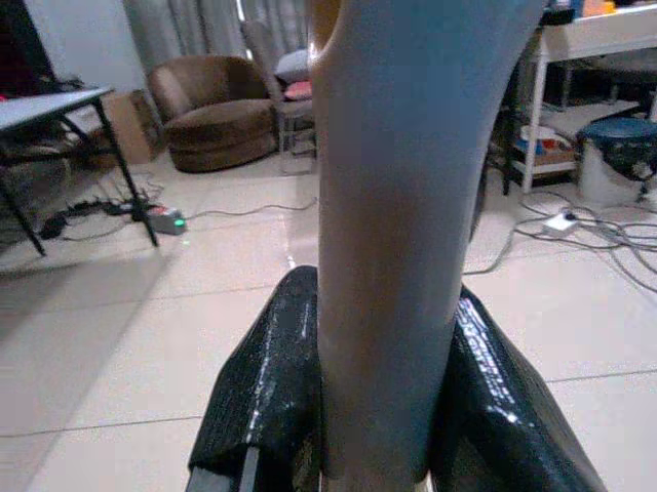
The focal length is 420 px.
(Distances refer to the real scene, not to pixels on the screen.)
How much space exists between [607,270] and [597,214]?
335 millimetres

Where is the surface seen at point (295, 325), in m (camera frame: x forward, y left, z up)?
(0.065, 0.006, -0.012)

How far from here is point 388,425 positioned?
0.205ft

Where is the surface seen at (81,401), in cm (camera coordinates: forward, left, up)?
(102.0, 61.4, -38.0)

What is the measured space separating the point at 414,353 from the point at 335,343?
11 millimetres

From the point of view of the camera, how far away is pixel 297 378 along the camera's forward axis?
0.058 meters

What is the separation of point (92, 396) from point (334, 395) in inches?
46.64

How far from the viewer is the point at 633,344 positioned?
3.158ft

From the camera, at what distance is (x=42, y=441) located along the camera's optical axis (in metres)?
0.938

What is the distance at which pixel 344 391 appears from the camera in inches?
2.39

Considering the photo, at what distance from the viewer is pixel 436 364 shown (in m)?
0.061

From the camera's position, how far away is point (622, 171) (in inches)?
54.74

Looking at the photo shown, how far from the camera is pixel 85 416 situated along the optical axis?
0.980 meters

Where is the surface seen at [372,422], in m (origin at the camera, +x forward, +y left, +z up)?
(0.062, -0.006, -0.026)

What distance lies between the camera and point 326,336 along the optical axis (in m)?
0.060
